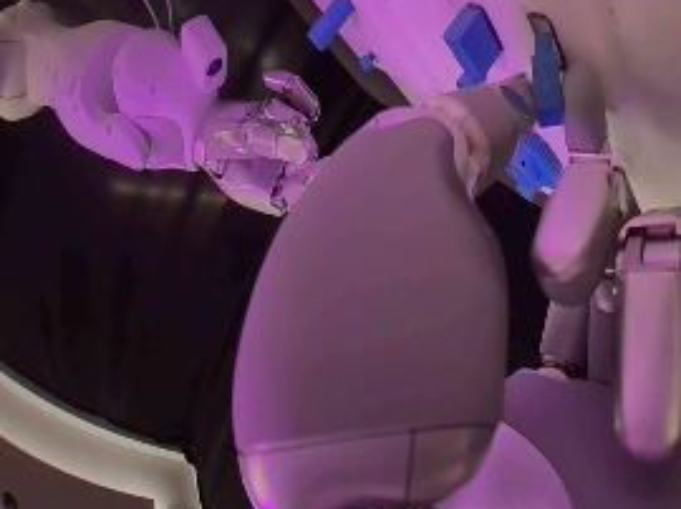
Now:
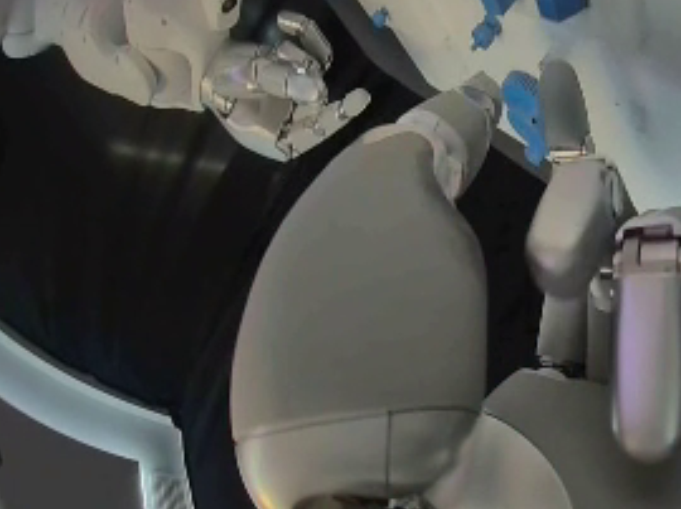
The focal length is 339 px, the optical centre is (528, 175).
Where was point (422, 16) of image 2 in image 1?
[408, 60]
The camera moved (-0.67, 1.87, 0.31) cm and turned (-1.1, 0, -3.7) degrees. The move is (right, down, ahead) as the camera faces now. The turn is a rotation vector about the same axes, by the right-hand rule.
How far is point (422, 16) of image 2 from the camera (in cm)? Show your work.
Match in image 1: (408, 60)
Lens distortion: too large to triangulate
Estimated depth: about 27.4 cm
